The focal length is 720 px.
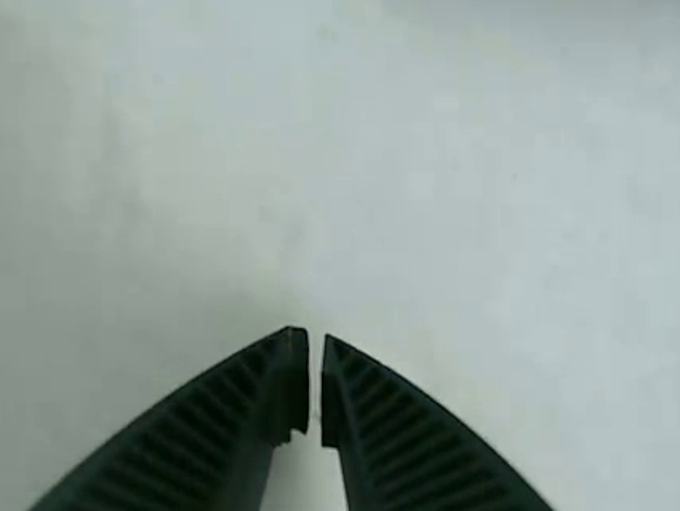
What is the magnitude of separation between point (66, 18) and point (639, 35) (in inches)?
4.54

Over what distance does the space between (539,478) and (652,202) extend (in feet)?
0.19

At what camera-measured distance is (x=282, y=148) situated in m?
0.14

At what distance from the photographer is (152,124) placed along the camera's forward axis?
14.4 centimetres

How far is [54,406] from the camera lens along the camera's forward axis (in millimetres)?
139

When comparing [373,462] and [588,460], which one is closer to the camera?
[373,462]

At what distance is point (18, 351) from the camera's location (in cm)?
14.1

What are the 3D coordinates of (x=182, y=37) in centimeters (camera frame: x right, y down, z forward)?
(-3.2, -4.4, 14.6)

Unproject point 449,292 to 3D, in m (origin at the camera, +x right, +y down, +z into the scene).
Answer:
(0.021, 0.007, 0.139)

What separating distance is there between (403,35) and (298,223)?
4.3cm

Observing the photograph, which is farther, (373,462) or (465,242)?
(465,242)

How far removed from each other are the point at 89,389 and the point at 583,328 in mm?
95

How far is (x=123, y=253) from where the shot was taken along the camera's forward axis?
0.14 meters

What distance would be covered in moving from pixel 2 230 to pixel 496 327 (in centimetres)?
9.9

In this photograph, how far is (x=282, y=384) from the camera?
0.383 feet

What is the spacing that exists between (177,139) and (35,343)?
0.159 feet

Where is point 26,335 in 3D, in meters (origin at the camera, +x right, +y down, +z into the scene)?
(-0.061, 0.015, 0.141)

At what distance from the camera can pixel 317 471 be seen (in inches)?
5.35

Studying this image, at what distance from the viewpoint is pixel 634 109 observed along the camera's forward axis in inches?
5.54

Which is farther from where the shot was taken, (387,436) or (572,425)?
(572,425)

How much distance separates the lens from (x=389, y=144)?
142mm
